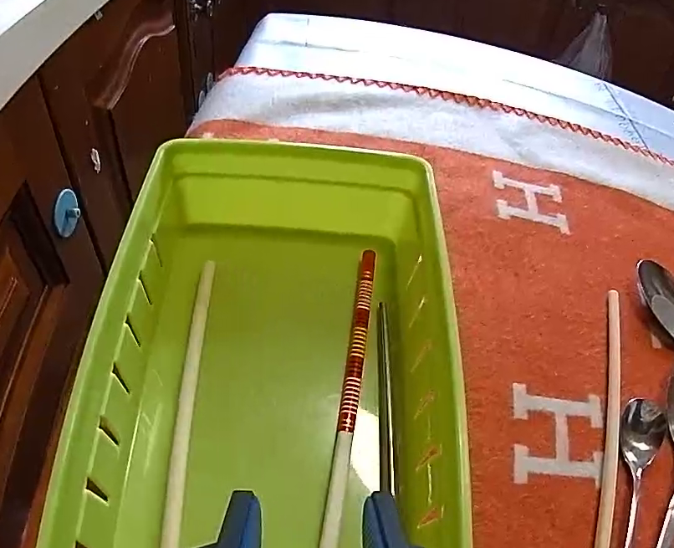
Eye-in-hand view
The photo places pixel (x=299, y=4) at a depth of 1.002 m.
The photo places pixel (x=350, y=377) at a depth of 0.193 m.
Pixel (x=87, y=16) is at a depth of 0.293 m.
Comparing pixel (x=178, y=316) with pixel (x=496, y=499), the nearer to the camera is pixel (x=496, y=499).
